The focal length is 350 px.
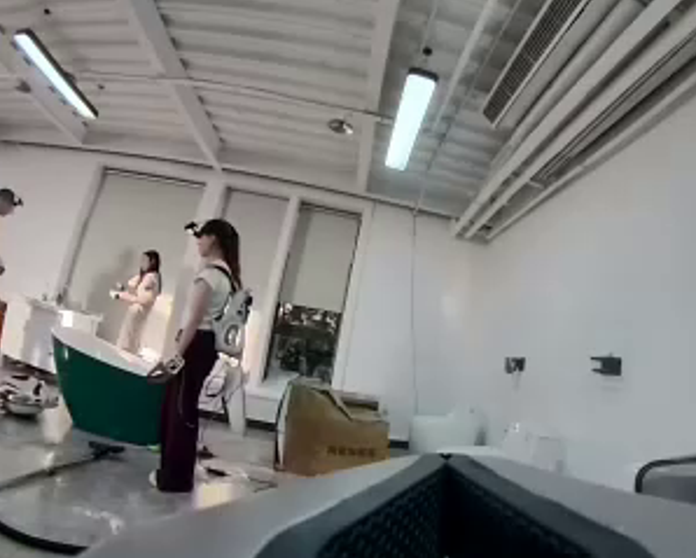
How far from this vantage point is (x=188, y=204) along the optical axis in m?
4.26

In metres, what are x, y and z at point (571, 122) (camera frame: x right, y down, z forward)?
(1.454, -1.096, 1.947)

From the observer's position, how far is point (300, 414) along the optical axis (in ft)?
8.40

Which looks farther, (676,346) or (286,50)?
(286,50)

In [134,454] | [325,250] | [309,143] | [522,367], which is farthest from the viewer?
[325,250]

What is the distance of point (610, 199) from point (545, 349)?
1.17 metres

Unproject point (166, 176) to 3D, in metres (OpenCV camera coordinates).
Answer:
(-2.256, -1.239, 4.246)

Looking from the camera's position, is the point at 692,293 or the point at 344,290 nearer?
the point at 692,293

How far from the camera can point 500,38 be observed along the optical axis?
179.7 centimetres

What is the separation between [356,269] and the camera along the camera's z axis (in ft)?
13.06

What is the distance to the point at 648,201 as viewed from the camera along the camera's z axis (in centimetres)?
148.4

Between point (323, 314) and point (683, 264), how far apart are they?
11.225 ft

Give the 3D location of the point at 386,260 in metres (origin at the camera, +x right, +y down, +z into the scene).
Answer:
(0.431, -0.216, 4.012)

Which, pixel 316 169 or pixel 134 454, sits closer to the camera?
pixel 134 454

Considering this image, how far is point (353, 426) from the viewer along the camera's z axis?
2.54 m

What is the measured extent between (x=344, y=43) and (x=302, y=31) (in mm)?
305

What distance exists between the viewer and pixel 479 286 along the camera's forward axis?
12.266 ft

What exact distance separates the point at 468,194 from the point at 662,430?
314.9cm

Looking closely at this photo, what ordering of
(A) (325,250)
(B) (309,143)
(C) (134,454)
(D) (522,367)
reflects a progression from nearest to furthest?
1. (C) (134,454)
2. (D) (522,367)
3. (B) (309,143)
4. (A) (325,250)

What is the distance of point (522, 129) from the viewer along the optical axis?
223.8 cm

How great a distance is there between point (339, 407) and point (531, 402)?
144.5 centimetres

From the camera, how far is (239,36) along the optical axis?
2382 mm

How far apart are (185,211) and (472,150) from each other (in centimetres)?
334.5
